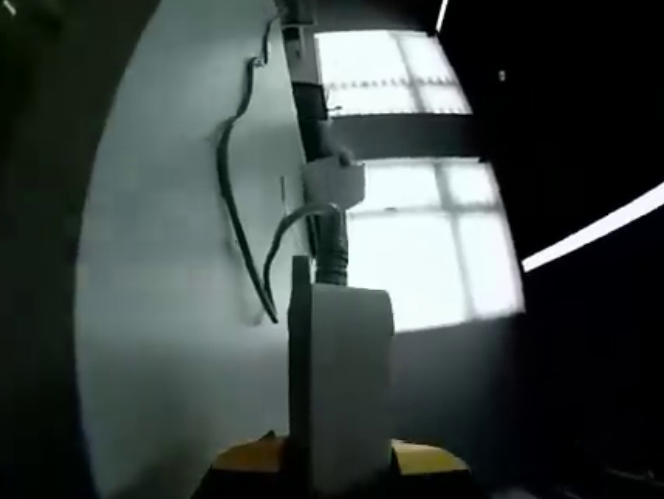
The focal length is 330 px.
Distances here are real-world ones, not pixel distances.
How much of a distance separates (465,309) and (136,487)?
296.8cm

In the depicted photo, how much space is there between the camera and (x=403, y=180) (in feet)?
10.290

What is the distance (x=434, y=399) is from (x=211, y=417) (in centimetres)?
276.3

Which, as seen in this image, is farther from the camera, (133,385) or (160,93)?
(160,93)

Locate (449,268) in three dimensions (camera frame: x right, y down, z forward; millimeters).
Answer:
(1081, 161, 2849)

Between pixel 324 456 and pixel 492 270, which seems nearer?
pixel 324 456

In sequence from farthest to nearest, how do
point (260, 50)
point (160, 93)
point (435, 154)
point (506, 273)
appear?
point (435, 154) > point (506, 273) > point (260, 50) > point (160, 93)

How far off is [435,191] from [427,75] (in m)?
1.817

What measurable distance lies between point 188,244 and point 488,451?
10.381 ft

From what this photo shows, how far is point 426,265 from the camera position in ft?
9.397

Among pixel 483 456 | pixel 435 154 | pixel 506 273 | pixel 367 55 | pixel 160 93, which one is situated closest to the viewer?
pixel 160 93

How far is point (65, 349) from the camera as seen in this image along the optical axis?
6.7 centimetres

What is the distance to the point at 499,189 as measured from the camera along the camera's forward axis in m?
3.066

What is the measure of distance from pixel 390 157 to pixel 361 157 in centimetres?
29.9

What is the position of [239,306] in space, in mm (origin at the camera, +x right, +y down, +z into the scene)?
(-78, 46, 261)

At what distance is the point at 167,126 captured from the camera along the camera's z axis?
0.151 metres

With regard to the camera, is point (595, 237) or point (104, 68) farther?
point (595, 237)

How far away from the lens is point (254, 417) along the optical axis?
24.5 centimetres

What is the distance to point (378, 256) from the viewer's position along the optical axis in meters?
2.900

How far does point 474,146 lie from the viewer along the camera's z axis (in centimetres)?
324.8

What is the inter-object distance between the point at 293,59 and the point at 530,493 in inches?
194.26

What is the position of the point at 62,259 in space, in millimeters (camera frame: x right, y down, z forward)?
(-80, 0, 72)

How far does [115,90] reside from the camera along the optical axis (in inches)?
3.89
